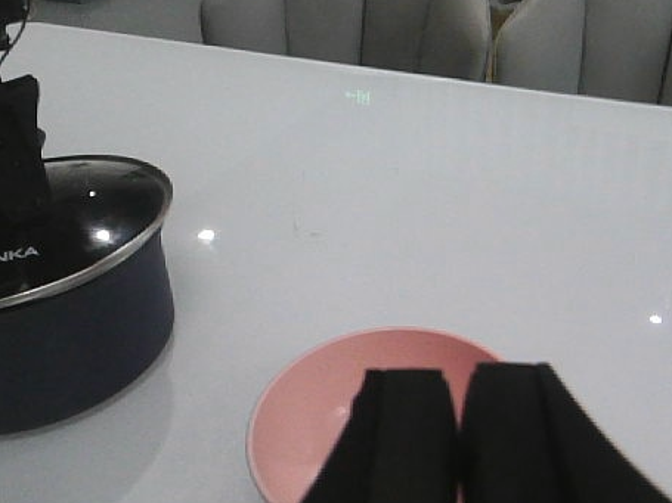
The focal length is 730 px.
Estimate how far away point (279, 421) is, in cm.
36.3
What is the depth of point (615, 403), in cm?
44.1
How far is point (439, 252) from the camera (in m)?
0.58
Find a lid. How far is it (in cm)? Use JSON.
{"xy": [110, 204], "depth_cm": 43.2}
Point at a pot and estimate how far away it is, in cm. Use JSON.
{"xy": [73, 300], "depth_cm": 38.1}
